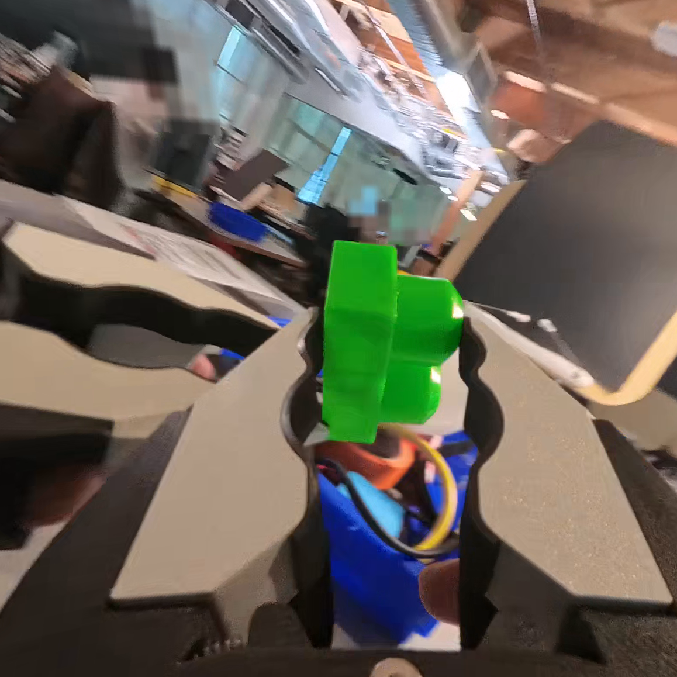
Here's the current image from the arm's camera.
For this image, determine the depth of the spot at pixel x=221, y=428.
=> 9.1cm.
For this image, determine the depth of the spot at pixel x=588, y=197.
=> 66.9cm.
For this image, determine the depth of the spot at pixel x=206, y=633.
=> 6.1cm.
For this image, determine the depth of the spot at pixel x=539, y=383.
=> 9.9cm.
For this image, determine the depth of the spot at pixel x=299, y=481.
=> 7.8cm.
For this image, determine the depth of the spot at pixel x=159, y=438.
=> 9.0cm.
